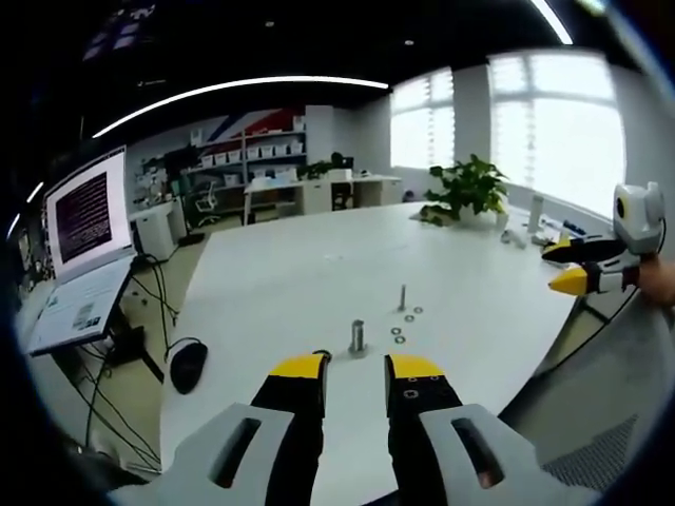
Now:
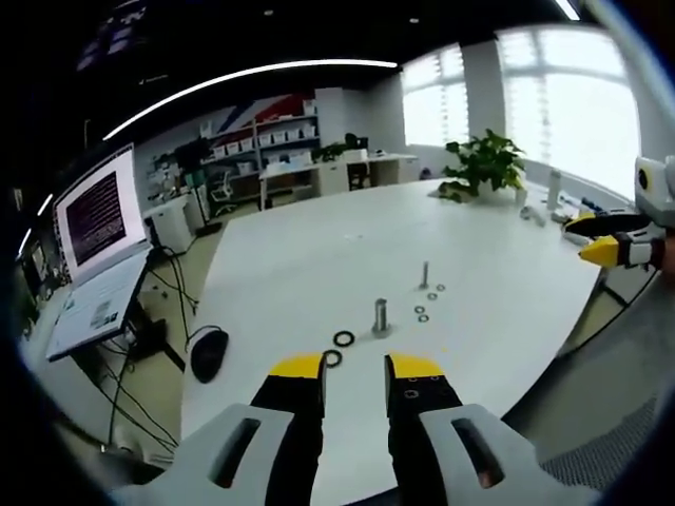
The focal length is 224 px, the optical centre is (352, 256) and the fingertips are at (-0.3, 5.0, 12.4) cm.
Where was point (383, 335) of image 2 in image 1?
[360, 355]
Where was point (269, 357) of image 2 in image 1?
[250, 371]
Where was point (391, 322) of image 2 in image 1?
[368, 342]
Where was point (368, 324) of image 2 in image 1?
[345, 344]
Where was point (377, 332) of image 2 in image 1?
[353, 352]
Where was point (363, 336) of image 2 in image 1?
[339, 356]
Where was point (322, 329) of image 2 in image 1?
[302, 346]
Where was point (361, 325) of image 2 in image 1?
[338, 344]
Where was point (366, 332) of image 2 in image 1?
[343, 352]
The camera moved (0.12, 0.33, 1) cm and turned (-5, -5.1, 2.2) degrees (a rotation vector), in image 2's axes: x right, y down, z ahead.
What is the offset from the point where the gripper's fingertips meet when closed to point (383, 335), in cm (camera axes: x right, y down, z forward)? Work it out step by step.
In image 1: (360, 355)
Lens distortion: small
Without the rotation = (360, 355) rotated by (5, 5.1, -2.2) degrees = (383, 332)
Disparity in y = 332 − 335 = -3 px, too small to triangulate
Depth by eye ≈ 34.9 cm
Right of the camera ≈ 5.1 cm
Down from the camera ≈ 13.0 cm
From the fingertips = (right, down, depth) − fingertips = (5.1, 13.0, 34.9) − (-0.3, 5.0, 12.4) = (5.4, 8.0, 22.5) cm
Would the fingertips close on that exact spot? no
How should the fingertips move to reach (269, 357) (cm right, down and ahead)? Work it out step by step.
In image 1: (250, 371)
Lens distortion: too large to triangulate
Depth by eye ≈ 32.3 cm
Right of the camera ≈ -13.7 cm
Down from the camera ≈ 16.6 cm
From the fingertips = (right, down, depth) − fingertips = (-13.7, 16.6, 32.3) − (-0.3, 5.0, 12.4) = (-13.4, 11.6, 19.9) cm
Would the fingertips close on that exact spot? no
